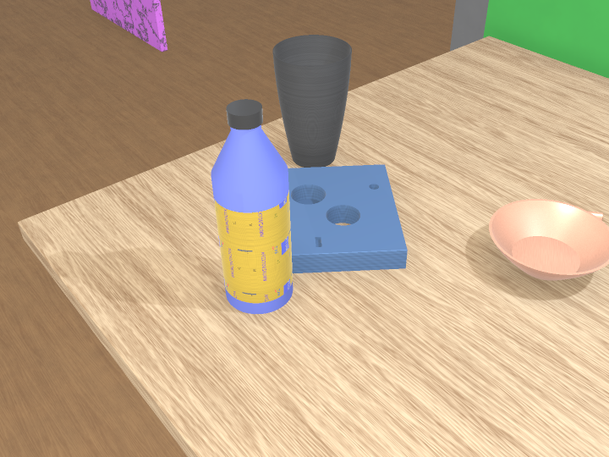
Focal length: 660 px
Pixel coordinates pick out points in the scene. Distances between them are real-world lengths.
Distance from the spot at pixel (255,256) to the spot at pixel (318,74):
26.1 cm
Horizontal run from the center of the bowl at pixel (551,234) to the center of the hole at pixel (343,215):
21.8 cm
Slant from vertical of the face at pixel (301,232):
90 degrees
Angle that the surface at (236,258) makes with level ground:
90 degrees
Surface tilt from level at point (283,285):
90 degrees
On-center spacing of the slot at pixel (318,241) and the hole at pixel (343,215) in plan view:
5.5 cm
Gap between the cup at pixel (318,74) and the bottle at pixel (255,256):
18.3 cm
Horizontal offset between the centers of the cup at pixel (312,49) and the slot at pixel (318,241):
21.2 cm
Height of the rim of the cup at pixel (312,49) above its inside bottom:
14.6 cm
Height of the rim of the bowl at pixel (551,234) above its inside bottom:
3.0 cm
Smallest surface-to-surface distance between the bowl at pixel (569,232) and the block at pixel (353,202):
8.6 cm
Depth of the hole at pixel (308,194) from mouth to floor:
2.1 cm
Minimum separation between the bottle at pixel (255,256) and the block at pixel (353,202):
0.4 cm
